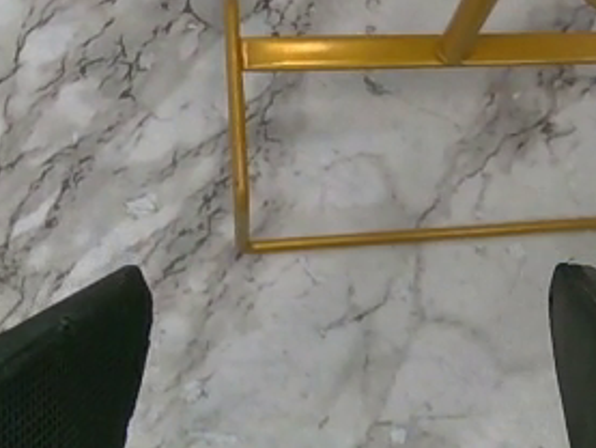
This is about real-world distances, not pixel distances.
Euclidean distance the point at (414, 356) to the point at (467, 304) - 2.8 centimeters
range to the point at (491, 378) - 30.9 centimeters
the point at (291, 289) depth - 31.1 centimeters
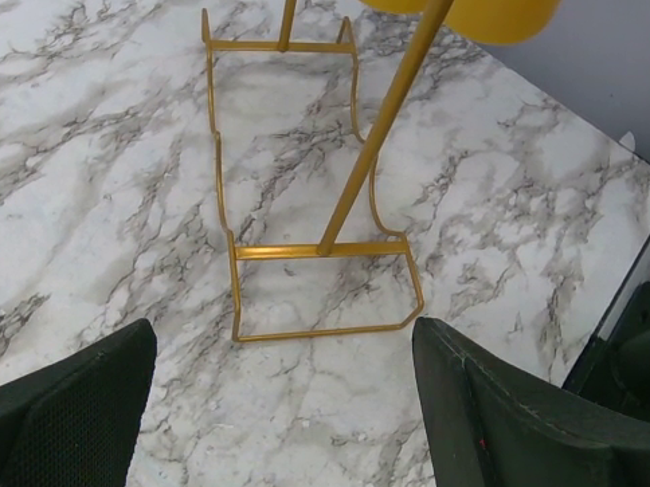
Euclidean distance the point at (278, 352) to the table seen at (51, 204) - 24.0 centimeters
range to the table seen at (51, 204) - 45.8 centimeters
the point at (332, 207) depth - 51.1 centimeters
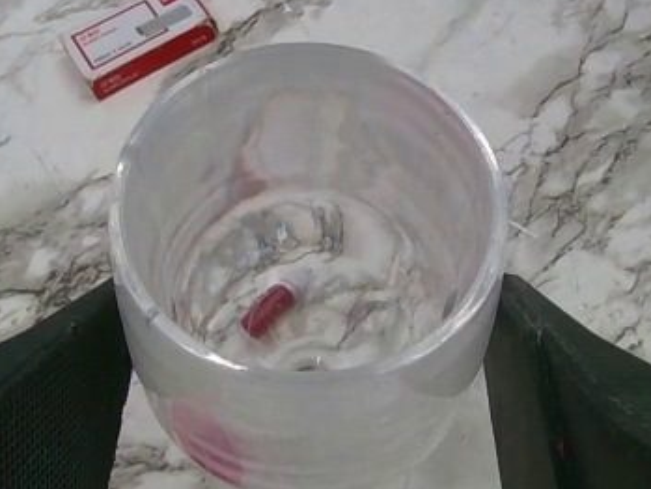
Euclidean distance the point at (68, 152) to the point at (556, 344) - 30.0 centimeters
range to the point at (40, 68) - 37.7 centimeters
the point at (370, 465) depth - 12.8 centimeters
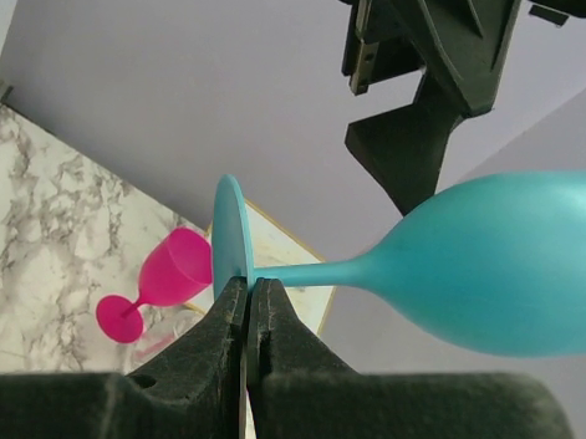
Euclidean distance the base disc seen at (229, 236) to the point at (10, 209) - 58.6 centimeters
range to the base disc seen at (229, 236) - 17.2 centimeters
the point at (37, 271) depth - 61.3 centimeters
